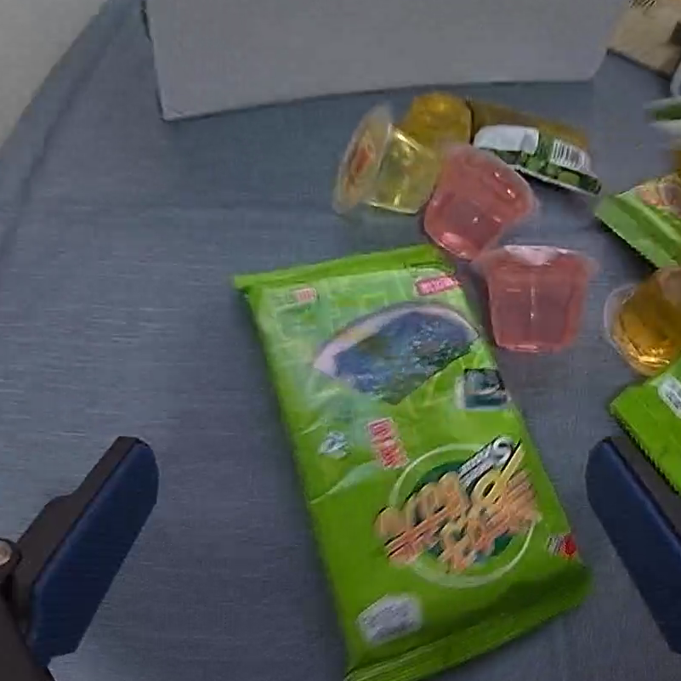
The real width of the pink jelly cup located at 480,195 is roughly 3.4 cm.
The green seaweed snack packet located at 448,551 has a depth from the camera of 13.1 cm.
